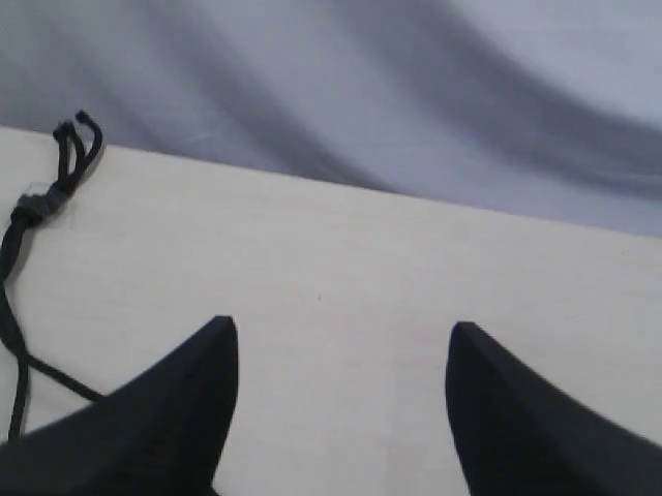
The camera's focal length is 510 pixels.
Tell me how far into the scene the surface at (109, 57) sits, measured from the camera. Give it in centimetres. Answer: 83.4 centimetres
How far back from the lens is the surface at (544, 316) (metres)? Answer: 0.456 metres
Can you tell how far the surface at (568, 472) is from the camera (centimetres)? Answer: 6.3 centimetres
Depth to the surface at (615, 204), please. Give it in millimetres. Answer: 843 millimetres
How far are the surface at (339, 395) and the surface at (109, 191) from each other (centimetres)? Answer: 29.9 centimetres
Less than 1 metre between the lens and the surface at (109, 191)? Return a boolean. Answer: true
